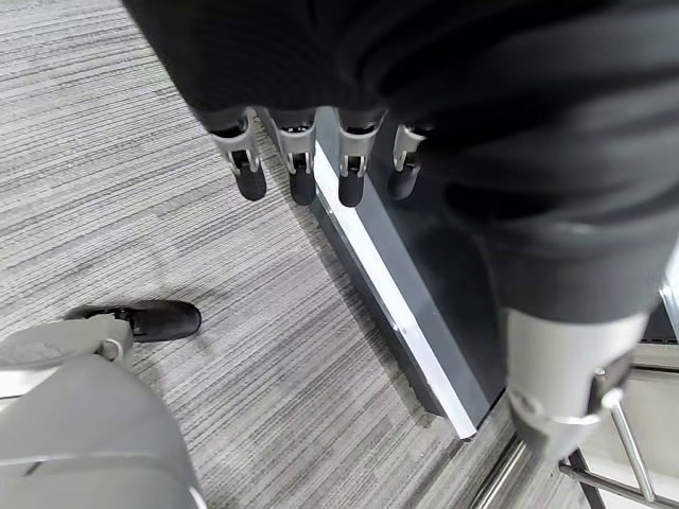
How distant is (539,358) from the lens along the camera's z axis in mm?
56

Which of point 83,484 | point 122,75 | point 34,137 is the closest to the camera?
point 83,484

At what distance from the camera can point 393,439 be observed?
0.766m

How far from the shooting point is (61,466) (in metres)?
0.143

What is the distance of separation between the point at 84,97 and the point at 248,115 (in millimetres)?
636

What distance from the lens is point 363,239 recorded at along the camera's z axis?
1.933ft

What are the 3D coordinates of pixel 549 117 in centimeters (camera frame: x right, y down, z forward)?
(2.6, -2.0, 4.2)

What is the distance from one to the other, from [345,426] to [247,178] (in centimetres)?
66.9

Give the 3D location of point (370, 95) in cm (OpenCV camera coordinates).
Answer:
(0.5, -3.6, 6.6)

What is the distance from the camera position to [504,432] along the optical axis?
964 millimetres

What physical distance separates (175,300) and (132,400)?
396 millimetres

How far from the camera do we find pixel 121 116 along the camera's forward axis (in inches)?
22.25

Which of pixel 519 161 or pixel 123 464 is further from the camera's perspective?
pixel 123 464

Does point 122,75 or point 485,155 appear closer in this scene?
point 485,155

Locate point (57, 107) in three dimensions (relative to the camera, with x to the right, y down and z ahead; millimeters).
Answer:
(-458, -265, 523)

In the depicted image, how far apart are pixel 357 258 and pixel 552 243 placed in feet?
1.801

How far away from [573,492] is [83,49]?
1719mm

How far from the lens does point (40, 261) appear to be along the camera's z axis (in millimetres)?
496

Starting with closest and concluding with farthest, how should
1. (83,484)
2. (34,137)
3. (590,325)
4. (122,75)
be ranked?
(590,325) < (83,484) < (34,137) < (122,75)

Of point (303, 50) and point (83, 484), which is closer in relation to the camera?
point (303, 50)

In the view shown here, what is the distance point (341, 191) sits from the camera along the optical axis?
179mm

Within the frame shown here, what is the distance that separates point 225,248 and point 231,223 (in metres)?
0.051

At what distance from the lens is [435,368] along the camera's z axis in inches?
25.34
